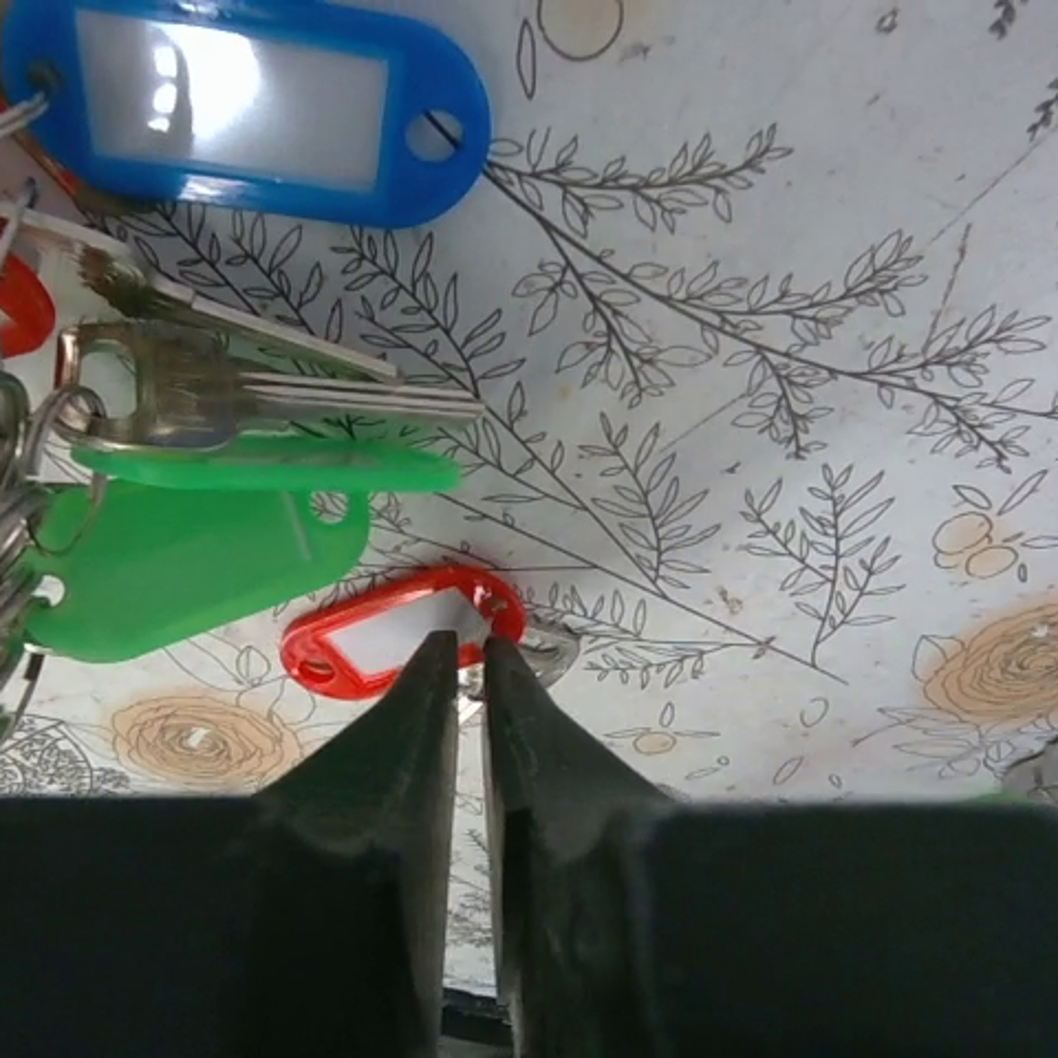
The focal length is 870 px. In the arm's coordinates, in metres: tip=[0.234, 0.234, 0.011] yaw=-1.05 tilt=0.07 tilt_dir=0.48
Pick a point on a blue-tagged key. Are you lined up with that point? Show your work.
Blue-tagged key: pixel (329, 111)
Spot straight below the gripper: (469, 617)
Error right in the picture ≈ -0.014 m
Error up in the picture ≈ 0.086 m
Picture right, in the arm's axes = (cos(yaw), sin(yaw)) = (cos(-1.05), sin(-1.05)) = (0.498, -0.867)
Picture up, in the arm's axes = (-sin(yaw), cos(yaw)) = (0.867, 0.498)
Move = error right × picture right + error up × picture up = -0.014 × (0.498, -0.867) + 0.086 × (0.867, 0.498) = (0.068, 0.055) m
Goal = tip + move = (0.234, 0.234) + (0.068, 0.055) = (0.302, 0.289) m
Length of the move = √(0.068² + 0.055²) = 0.087 m
Lined up (within 0.02 m)? 0.087 ≥ 0.02, so no
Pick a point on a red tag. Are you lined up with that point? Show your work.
Red tag: pixel (349, 649)
Spot straight below the gripper: (469, 617)
Error right in the picture ≈ -0.022 m
Error up in the picture ≈ -0.009 m
Picture right, in the arm's axes = (cos(yaw), sin(yaw)) = (cos(-1.05), sin(-1.05)) = (0.498, -0.867)
Picture up, in the arm's axes = (-sin(yaw), cos(yaw)) = (0.867, 0.498)
Move = error right × picture right + error up × picture up = -0.022 × (0.498, -0.867) + (-0.009) × (0.867, 0.498) = (-0.019, 0.015) m
Goal = tip + move = (0.234, 0.234) + (-0.019, 0.015) = (0.215, 0.249) m
Length of the move = √((-0.019)² + 0.015²) = 0.024 m
Lined up (within 0.02 m)? 0.024 ≥ 0.02, so no
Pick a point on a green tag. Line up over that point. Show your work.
Green tag: pixel (261, 461)
Spot straight below the gripper: (469, 617)
Error right in the picture ≈ -0.022 m
Error up in the picture ≈ 0.058 m
Picture right, in the arm's axes = (cos(yaw), sin(yaw)) = (cos(-1.05), sin(-1.05)) = (0.498, -0.867)
Picture up, in the arm's axes = (-sin(yaw), cos(yaw)) = (0.867, 0.498)
Move = error right × picture right + error up × picture up = -0.022 × (0.498, -0.867) + 0.058 × (0.867, 0.498) = (0.039, 0.048) m
Goal = tip + move = (0.234, 0.234) + (0.039, 0.048) = (0.273, 0.282) m
Length of the move = √(0.039² + 0.048²) = 0.062 m
Lined up before moving (within 0.02 m)? 0.062 ≥ 0.02, so no
